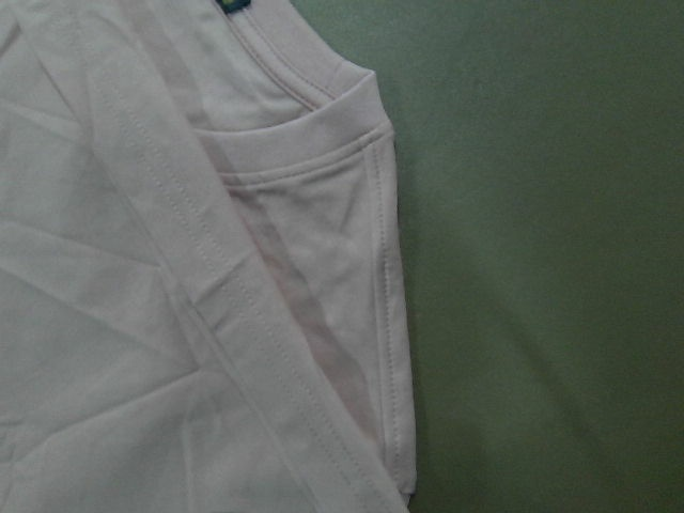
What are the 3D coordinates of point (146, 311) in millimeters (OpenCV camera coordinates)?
(-74, 21, 186)

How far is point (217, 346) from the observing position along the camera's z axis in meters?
0.184

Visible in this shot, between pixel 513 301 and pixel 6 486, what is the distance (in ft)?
0.663

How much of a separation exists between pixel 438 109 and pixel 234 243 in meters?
0.092

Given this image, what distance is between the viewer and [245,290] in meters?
0.184

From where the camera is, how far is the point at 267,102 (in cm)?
18.8

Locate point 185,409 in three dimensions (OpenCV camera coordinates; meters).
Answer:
(-0.059, 0.058, 0.184)

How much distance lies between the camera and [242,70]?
18.9cm

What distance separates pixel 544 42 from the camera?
0.607 ft

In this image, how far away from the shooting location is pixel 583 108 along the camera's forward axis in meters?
0.184

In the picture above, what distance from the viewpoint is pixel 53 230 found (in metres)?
0.189

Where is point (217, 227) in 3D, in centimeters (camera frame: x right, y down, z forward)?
(-4.7, -1.0, 18.5)

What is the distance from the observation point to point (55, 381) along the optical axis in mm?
187

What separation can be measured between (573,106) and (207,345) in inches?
6.41

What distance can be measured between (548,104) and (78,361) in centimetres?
20.1

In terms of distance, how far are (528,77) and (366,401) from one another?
0.442 ft

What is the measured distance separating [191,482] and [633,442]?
161 millimetres

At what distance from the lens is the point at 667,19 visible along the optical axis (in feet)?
0.602
